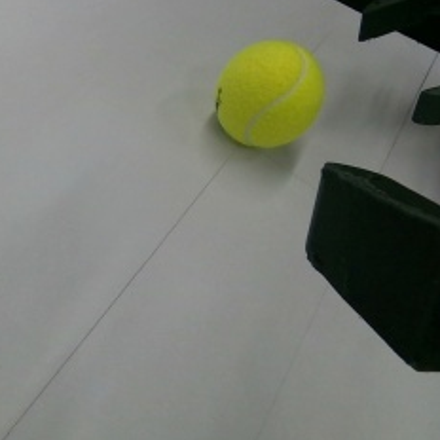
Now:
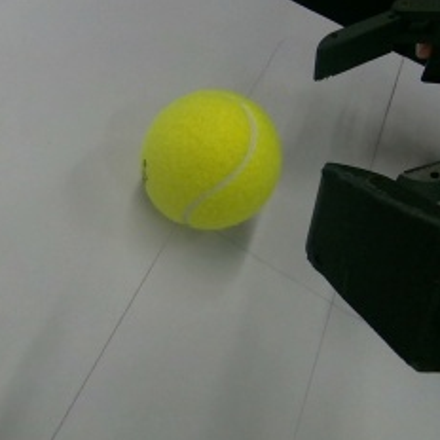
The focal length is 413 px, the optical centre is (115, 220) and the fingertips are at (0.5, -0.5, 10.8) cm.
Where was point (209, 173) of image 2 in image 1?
[270, 91]
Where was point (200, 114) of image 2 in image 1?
[265, 51]
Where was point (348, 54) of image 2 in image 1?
[387, 19]
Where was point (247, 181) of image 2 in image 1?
[298, 99]
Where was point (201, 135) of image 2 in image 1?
[265, 64]
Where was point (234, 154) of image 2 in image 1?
[289, 78]
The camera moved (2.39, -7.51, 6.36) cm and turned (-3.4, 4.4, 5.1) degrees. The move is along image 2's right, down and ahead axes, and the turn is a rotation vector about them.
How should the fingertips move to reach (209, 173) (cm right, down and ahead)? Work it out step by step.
Same point in image 1: (270, 91)
Lens distortion: small
Corrected for the turn = (270, 91) rotated by (3.4, -4.4, -5.1) degrees = (225, 55)
Disparity in y = 55 − 173 = -118 px
Pixels from centre = 55 − 220 = -165 px
Depth = (focal length × move down − pixels from centre × move ahead) / disparity = (413 × (-7.51) − (-165) × 6.36) / (-118) = (-3101.63 − (-1049.4)) / (-118) = -2052.23 / (-118) = 17.4 cm
Right of the camera = (x − centre x) × depth / focal length = (209 − 115) × 17.4 / 413 = 4.0 cm
Down from the camera = (y − centre y) × depth / focal length = (173 − 220) × 17.4 / 413 = -2.0 cm
From the fingertips = (right, down, depth) − fingertips = (4.0, -2.0, 17.4) − (0.5, -0.5, 10.8) = (3.5, -1.5, 6.6) cm
Would the fingertips close on that exact spot? no
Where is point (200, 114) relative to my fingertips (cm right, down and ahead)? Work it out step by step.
Same point in image 1: (265, 51)
Lens distortion: small
Corrected for the turn = (265, 51) rotated by (3.4, -4.4, -5.1) degrees = (217, 15)
Disparity in y = 15 − 114 = -99 px
Pixels from centre = 15 − 220 = -205 px
Depth = (focal length × move down − pixels from centre × move ahead) / disparity = (413 × (-7.51) − (-205) × 6.36) / (-99) = (-3101.63 − (-1303.8)) / (-99) = -1797.83 / (-99) = 18.2 cm
Right of the camera = (x − centre x) × depth / focal length = (200 − 115) × 18.2 / 413 = 3.7 cm
Down from the camera = (y − centre y) × depth / focal length = (114 − 220) × 18.2 / 413 = -4.7 cm
From the fingertips = (right, down, depth) − fingertips = (3.7, -4.7, 18.2) − (0.5, -0.5, 10.8) = (3.2, -4.2, 7.4) cm
Would the fingertips close on that exact spot? no
